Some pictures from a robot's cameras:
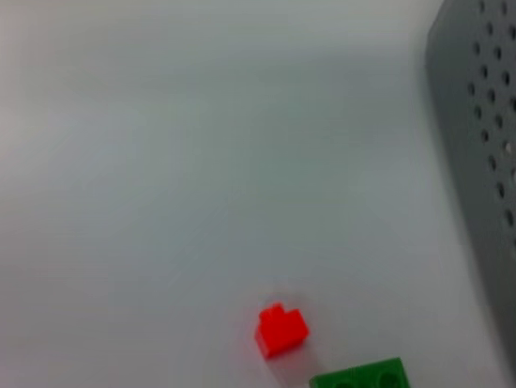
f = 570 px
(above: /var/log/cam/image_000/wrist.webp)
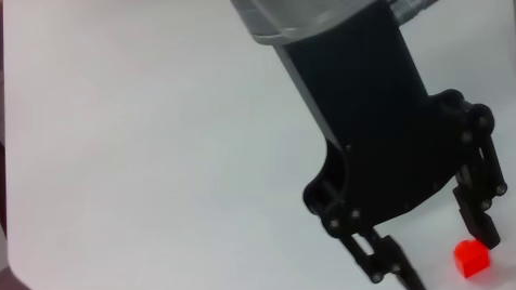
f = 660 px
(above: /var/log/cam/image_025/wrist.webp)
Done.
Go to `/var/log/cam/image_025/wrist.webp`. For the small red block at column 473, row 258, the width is 1.8 cm.
